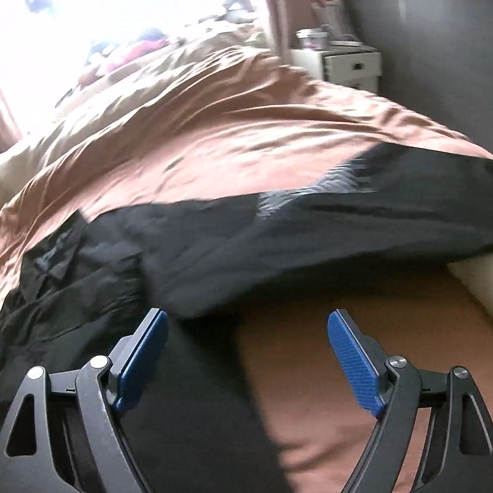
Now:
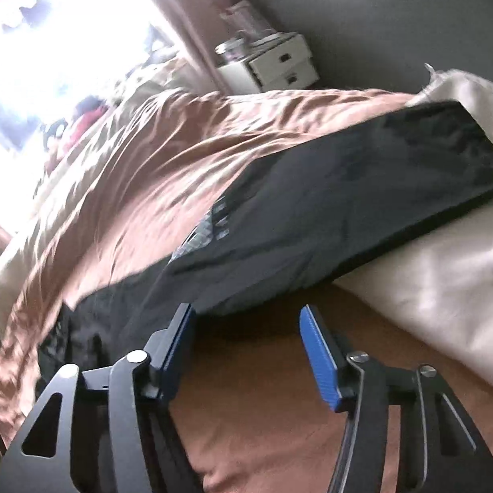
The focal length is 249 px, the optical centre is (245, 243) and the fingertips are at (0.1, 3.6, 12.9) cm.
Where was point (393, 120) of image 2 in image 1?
[490, 166]
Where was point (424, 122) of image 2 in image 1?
out of view
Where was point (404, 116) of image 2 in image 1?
out of view
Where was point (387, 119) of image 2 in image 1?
[487, 163]
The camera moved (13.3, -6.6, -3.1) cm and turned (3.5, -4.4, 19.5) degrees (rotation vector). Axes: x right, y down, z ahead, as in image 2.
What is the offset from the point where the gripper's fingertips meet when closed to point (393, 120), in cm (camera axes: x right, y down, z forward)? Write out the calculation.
Same point in image 1: (490, 166)
Lens distortion: too large to triangulate
Estimated depth ≈ 19.5 cm
Right of the camera ≈ 14.8 cm
Down from the camera ≈ -12.3 cm
From the fingertips = (right, down, depth) - fingertips = (14.8, -12.3, 19.5) - (0.1, 3.6, 12.9) = (14.7, -15.9, 6.6) cm
Between the fingers? no
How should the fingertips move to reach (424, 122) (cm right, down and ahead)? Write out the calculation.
Same point in image 1: out of view, so can't triangulate
Estimated depth ≈ 17.6 cm
Right of the camera ≈ 17.5 cm
Down from the camera ≈ -12.0 cm
From the fingertips = (right, down, depth) - fingertips = (17.5, -12.0, 17.6) - (0.1, 3.6, 12.9) = (17.4, -15.6, 4.7) cm
Between the fingers? no
